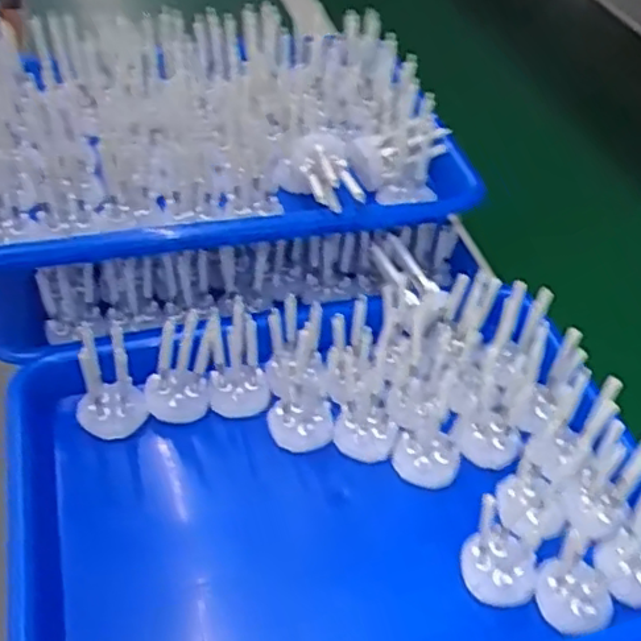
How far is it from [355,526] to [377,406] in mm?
73

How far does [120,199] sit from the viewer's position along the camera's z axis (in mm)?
468

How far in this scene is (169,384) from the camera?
436 mm

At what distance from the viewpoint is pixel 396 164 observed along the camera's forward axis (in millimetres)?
501

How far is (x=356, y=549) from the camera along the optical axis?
0.393 metres

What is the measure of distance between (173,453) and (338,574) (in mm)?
116

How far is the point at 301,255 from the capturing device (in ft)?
1.707

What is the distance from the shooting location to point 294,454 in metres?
0.429

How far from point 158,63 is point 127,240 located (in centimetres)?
20.2

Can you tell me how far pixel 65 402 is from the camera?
0.438 metres

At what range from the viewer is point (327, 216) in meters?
0.452

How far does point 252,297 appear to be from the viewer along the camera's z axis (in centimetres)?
50.5

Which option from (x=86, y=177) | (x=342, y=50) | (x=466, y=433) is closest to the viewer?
(x=466, y=433)

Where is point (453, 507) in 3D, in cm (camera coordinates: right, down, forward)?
(7.2, 10.2, 40.3)

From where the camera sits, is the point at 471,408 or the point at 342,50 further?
the point at 342,50

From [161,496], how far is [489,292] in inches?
9.00

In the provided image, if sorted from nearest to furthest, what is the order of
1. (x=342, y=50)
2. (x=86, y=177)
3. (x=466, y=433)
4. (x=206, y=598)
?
(x=206, y=598) < (x=466, y=433) < (x=86, y=177) < (x=342, y=50)

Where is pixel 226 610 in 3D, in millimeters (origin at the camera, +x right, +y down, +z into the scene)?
(-47, 145, 376)

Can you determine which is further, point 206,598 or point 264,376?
point 264,376

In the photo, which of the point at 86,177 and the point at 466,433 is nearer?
the point at 466,433

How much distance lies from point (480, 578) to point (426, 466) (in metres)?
0.069

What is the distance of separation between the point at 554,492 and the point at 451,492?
0.055 metres

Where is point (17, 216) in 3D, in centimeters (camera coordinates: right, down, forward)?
(-17.3, -5.9, 44.1)
